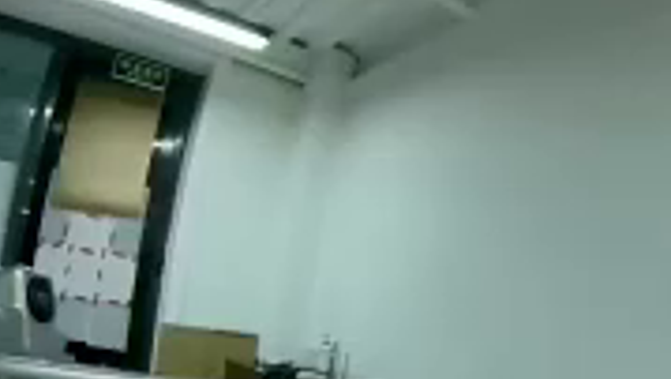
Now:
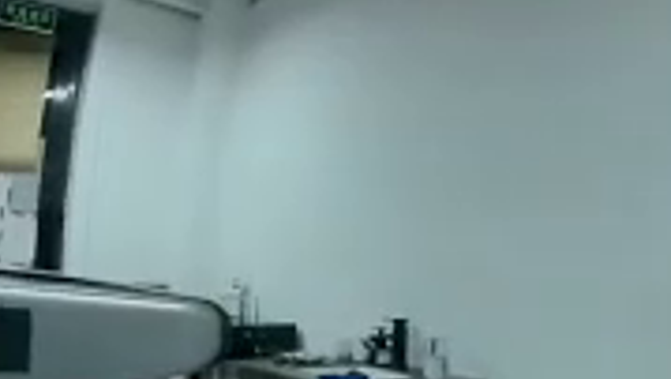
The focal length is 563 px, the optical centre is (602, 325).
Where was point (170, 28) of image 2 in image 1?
[276, 94]
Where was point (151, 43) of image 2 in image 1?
[257, 107]
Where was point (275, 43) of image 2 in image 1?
[376, 117]
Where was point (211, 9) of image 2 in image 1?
[315, 80]
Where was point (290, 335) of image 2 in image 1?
out of view
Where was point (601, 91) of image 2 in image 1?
out of view
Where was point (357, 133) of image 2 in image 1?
[456, 210]
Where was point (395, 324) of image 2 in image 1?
out of view
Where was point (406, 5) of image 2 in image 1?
[507, 94]
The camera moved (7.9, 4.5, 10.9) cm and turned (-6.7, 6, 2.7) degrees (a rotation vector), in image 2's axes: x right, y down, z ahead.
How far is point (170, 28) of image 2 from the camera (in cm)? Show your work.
Same point in image 1: (276, 94)
Lens distortion: too large to triangulate
Estimated depth: about 264.6 cm
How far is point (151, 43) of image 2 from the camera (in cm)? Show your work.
Same point in image 1: (257, 107)
Lens distortion: too large to triangulate
Estimated depth: about 257.7 cm
